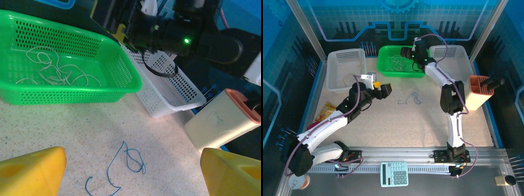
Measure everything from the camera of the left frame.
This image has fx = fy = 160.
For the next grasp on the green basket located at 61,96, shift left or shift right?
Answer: Left.
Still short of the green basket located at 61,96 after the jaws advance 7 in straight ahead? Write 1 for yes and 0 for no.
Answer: 1
